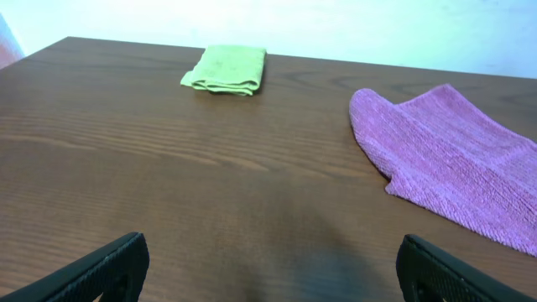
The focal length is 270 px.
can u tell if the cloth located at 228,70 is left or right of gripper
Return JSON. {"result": "left"}
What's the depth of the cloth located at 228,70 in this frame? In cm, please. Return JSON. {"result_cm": 46}
